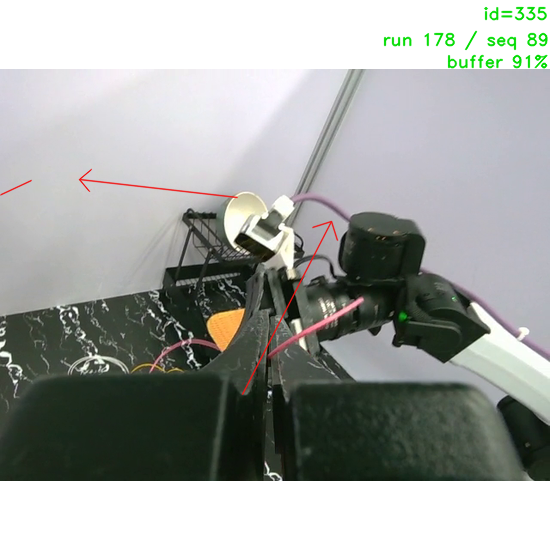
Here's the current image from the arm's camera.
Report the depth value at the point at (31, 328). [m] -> The point at (31, 328) sits about 0.701 m away.
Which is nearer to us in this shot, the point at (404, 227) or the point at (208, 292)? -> The point at (404, 227) sits closer.
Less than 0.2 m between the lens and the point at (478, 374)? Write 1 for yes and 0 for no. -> 0
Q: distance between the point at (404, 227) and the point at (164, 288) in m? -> It's about 0.773 m.
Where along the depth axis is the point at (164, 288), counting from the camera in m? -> Close to 0.942 m.
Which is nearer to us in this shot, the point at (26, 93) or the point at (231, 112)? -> Closer: the point at (26, 93)
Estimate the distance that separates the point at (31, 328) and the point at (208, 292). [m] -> My estimate is 0.448 m.
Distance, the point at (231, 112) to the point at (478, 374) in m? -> Somewhere around 0.678 m.
